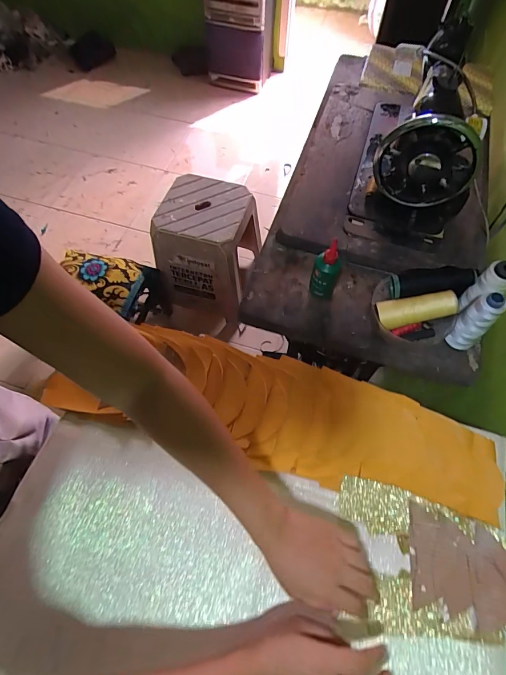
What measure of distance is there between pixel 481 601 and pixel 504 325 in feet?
1.346

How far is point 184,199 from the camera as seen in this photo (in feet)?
4.112

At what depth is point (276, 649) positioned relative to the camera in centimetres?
35.3

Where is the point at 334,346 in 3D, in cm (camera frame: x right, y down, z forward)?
(13.5, 1.6, 62.4)

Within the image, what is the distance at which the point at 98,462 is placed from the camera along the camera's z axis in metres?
0.509

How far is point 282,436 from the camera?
51.5 centimetres

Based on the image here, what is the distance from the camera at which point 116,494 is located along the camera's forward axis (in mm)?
490

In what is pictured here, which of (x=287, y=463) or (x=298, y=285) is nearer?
(x=287, y=463)

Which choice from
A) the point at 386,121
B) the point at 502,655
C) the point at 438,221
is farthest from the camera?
the point at 386,121

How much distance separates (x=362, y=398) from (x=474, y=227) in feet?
1.512

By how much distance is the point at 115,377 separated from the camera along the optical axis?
0.330 metres

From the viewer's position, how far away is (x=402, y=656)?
1.338ft

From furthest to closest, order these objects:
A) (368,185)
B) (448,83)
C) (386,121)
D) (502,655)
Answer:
1. (386,121)
2. (368,185)
3. (448,83)
4. (502,655)

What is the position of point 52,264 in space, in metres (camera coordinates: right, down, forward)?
(-0.149, -0.054, 0.278)

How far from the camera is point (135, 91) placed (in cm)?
241.1

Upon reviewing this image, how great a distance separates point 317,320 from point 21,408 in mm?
488

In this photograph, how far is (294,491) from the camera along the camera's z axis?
19.28 inches

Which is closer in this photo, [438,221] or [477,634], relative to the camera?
[477,634]

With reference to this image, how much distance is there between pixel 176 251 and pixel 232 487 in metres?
1.007

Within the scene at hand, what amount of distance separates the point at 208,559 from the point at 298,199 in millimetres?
626

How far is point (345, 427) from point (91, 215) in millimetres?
1728

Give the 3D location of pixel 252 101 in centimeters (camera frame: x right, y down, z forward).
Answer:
(-0.5, -151.0, 240.4)
